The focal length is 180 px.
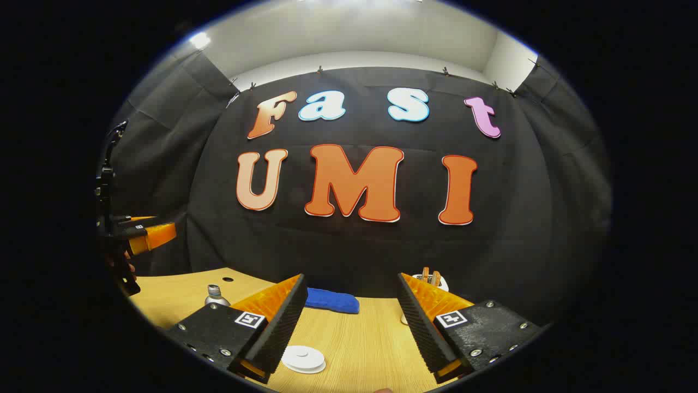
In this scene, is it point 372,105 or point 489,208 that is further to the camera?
point 372,105

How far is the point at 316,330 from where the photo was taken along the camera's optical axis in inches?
13.62

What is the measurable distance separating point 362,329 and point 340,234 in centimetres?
37.6

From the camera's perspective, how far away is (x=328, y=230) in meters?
0.618

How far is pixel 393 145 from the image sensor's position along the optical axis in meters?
0.595

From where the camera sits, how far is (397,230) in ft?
1.892

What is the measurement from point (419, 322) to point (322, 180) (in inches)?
23.54

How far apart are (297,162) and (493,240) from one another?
0.846 metres

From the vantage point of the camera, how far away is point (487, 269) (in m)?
0.476

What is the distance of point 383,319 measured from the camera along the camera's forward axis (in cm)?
43.4

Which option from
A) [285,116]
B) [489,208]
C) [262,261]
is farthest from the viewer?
[285,116]

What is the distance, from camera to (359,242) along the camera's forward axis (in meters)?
0.600

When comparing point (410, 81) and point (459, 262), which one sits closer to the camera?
point (459, 262)

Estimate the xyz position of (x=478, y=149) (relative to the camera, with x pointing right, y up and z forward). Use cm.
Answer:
(51.3, 23.2, 53.1)

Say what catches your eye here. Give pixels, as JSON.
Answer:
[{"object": "table", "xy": [360, 338]}]

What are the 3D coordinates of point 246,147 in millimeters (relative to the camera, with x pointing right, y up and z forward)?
(-518, 300, 717)

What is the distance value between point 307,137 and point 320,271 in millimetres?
613

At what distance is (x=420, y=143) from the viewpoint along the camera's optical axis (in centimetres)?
57.7
